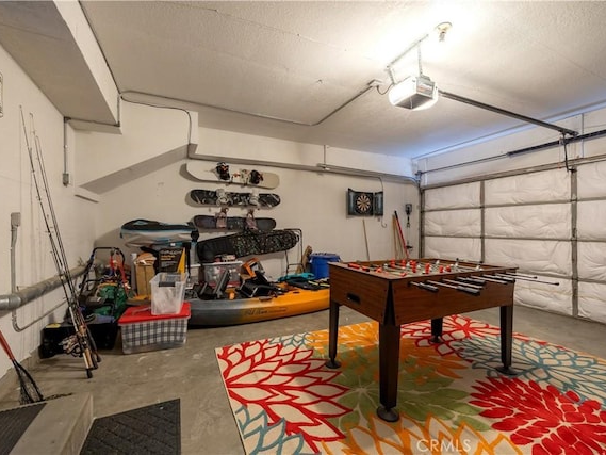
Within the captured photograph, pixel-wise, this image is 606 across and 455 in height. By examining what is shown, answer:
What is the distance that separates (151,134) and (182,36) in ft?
4.97

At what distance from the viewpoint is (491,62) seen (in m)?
2.46

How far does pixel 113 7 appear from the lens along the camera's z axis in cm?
181

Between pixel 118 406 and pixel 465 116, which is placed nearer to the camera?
pixel 118 406

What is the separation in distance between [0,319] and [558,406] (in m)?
3.81

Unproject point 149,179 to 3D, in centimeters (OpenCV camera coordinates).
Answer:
(-239, -75, 393)

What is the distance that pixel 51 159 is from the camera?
8.03 feet

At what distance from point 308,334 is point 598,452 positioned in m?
2.14

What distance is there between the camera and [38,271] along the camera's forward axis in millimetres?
2160

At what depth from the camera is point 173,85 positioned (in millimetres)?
2835

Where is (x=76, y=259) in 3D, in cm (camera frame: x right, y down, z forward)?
(-263, 37, 292)

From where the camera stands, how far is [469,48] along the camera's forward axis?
2261 millimetres

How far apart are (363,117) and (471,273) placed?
2658 mm

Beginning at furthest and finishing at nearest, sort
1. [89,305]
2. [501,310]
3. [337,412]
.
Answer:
1. [89,305]
2. [501,310]
3. [337,412]

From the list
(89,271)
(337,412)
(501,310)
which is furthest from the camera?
(89,271)

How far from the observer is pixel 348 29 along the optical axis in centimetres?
203

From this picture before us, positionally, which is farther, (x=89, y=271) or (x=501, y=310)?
(x=89, y=271)

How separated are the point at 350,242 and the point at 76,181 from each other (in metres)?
4.59

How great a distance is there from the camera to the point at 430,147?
5.24 meters

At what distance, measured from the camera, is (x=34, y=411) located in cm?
134

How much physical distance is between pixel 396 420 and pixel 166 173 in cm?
422

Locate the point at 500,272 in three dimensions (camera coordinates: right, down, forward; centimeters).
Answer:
(164, 37, 212)

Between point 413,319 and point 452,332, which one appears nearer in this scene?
point 413,319
